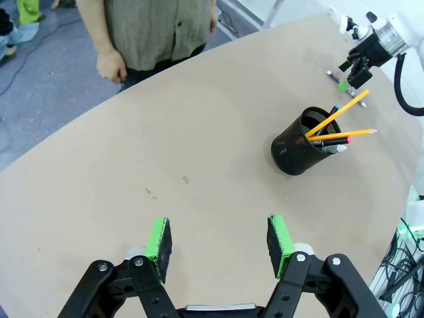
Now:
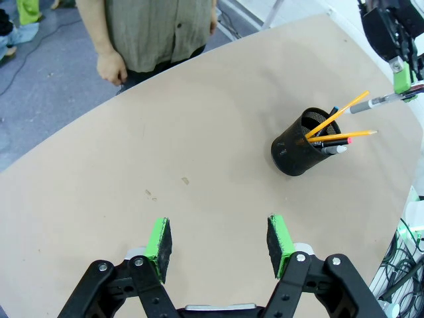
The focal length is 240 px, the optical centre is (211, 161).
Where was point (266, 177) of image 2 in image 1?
[266, 176]
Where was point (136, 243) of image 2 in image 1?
[136, 243]
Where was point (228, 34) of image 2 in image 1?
[228, 34]
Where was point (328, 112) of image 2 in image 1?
[328, 111]
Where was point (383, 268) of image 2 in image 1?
[383, 268]
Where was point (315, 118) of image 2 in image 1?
[315, 117]
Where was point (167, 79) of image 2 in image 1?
[167, 78]
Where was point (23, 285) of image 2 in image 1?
[23, 284]
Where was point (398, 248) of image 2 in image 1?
[398, 248]
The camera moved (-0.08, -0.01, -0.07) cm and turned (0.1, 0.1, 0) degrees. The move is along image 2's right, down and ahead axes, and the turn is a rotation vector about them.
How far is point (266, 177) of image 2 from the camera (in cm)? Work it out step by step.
In image 1: (266, 176)
Lens distortion: small
Corrected for the turn = (266, 176) rotated by (-0.1, -0.1, 0) degrees = (266, 176)
Shift in y = 176 - 177 = -1 px, too small to triangulate
Depth by eye ≈ 39.5 cm
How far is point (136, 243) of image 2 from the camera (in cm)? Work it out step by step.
In image 1: (136, 243)
Lens distortion: too large to triangulate
Depth by eye ≈ 31.0 cm
